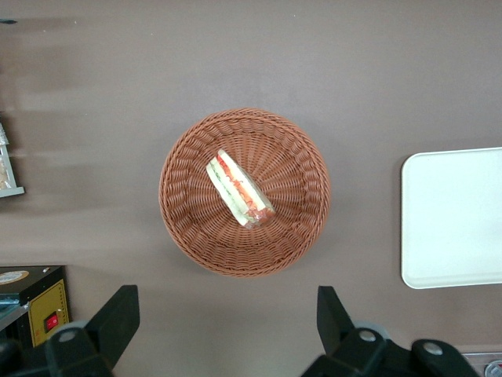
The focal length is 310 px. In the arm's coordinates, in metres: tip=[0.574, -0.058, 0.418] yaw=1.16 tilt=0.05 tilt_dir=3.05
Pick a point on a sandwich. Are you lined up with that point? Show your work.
Sandwich: pixel (238, 191)
Going straight down, the gripper lands at: (247, 203)
Gap right in the picture ≈ -0.013 m
Gap up in the picture ≈ 0.017 m
Picture right, in the arm's axes = (cos(yaw), sin(yaw)) = (cos(1.16), sin(1.16)) = (0.399, 0.917)
Picture up, in the arm's axes = (-sin(yaw), cos(yaw)) = (-0.917, 0.399)
Move = gap right × picture right + gap up × picture up = -0.013 × (0.399, 0.917) + 0.017 × (-0.917, 0.399) = (-0.021, -0.005) m
New position = tip + move = (0.574, -0.058) + (-0.021, -0.005) = (0.553, -0.063) m
Distance to move = √((-0.021)² + (-0.005)²) = 0.022 m
Lined up (within 0.02 m)? 0.022 ≥ 0.02, so no
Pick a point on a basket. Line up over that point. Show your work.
Basket: pixel (189, 228)
Going straight down, the gripper lands at: (247, 203)
Gap right in the picture ≈ -0.109 m
Gap up in the picture ≈ -0.060 m
Picture right, in the arm's axes = (cos(yaw), sin(yaw)) = (cos(1.16), sin(1.16)) = (0.399, 0.917)
Picture up, in the arm's axes = (-sin(yaw), cos(yaw)) = (-0.917, 0.399)
Move = gap right × picture right + gap up × picture up = -0.109 × (0.399, 0.917) + (-0.060) × (-0.917, 0.399) = (0.012, -0.124) m
New position = tip + move = (0.574, -0.058) + (0.012, -0.124) = (0.586, -0.182) m
Distance to move = √(0.012² + (-0.124)²) = 0.125 m
Lined up before the move (within 0.02 m)? 0.125 ≥ 0.02, so no
